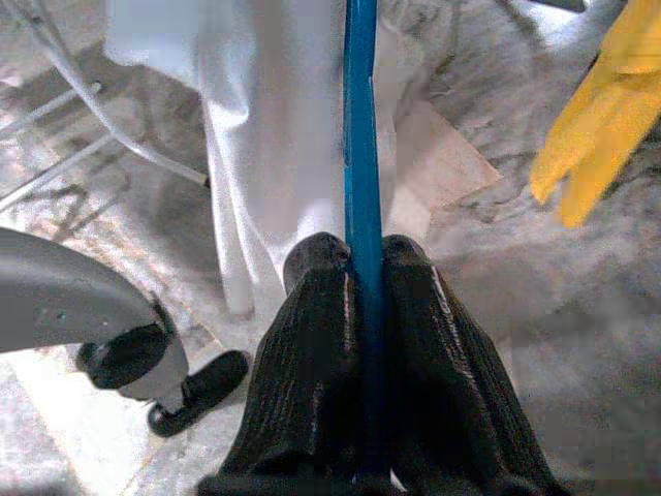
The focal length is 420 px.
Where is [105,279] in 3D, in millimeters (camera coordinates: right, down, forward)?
(-193, 30, 357)

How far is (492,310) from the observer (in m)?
0.777

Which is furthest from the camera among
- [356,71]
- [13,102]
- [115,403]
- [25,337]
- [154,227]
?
[13,102]

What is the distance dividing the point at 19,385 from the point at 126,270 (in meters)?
0.276

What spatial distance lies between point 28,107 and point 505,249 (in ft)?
4.422

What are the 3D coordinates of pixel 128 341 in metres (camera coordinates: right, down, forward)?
(-0.192, 0.092, 0.395)

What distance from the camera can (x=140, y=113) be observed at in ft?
3.740

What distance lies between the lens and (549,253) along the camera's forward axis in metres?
0.831

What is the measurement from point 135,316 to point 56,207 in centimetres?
75.6

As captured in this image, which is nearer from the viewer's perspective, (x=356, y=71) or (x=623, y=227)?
(x=356, y=71)

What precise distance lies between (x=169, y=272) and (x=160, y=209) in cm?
17.2

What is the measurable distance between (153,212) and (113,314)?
0.632m

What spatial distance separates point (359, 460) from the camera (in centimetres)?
6.4

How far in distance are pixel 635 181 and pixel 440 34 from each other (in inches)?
26.29

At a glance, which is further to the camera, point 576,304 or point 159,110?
point 159,110

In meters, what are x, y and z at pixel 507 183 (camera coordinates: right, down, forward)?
(0.393, -0.135, 0.923)

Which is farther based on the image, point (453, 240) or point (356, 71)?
point (453, 240)

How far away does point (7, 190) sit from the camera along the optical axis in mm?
1014

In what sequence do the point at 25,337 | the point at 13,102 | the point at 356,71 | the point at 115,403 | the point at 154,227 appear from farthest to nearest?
the point at 13,102, the point at 154,227, the point at 115,403, the point at 25,337, the point at 356,71

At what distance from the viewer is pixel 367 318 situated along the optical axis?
0.239 ft

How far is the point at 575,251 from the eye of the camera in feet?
2.727

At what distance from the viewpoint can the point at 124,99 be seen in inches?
46.35

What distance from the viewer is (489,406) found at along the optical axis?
57mm
